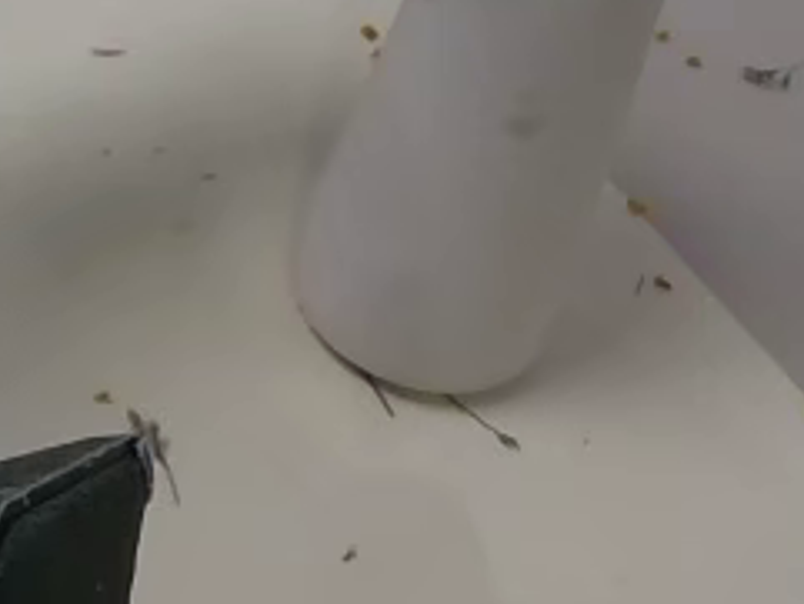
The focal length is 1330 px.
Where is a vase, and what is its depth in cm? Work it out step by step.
Location: (448, 215)
Endpoints: (374, 78), (603, 179)
Apparent size = sqrt((603 - 374)^2 + (179 - 78)^2) = 250 px
True size: about 6.4 cm
Distance = focal length * true size / apparent size = 1330 * 6.4 / 250 = 34.0 cm
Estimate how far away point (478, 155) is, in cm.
32.5
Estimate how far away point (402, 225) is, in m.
0.35
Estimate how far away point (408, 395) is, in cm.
38.3
